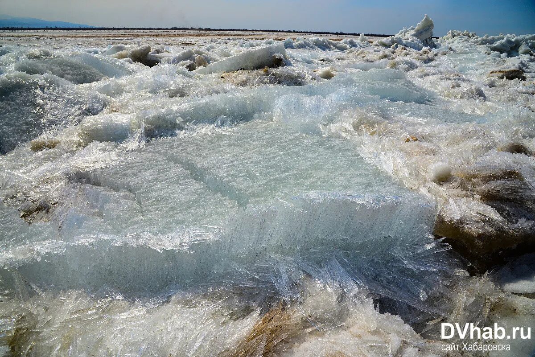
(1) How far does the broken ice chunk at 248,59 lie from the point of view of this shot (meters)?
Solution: 4.574
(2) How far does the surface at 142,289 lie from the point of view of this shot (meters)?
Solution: 1.718
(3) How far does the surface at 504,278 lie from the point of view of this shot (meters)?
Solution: 1.777
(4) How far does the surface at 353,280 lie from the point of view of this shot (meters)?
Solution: 1.735
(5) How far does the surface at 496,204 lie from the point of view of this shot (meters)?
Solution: 1.935
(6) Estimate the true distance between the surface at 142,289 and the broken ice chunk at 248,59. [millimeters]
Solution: 3502
